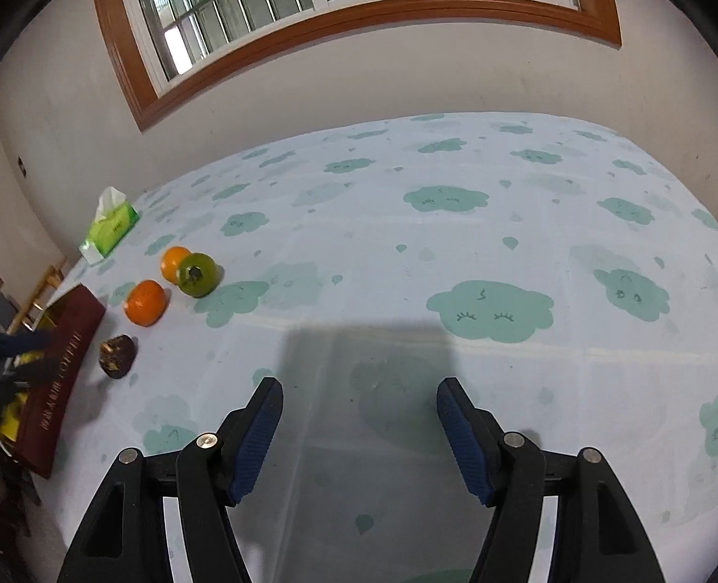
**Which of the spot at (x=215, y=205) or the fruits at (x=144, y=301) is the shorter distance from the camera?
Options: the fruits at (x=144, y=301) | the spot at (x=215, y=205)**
the fruits at (x=144, y=301)

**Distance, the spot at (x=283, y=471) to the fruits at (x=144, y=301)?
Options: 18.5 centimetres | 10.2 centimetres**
18.5 centimetres

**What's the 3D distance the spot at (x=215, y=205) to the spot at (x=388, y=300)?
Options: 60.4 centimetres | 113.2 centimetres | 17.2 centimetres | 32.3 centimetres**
32.3 centimetres

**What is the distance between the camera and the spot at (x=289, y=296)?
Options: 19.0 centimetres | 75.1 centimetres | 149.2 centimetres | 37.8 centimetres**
19.0 centimetres

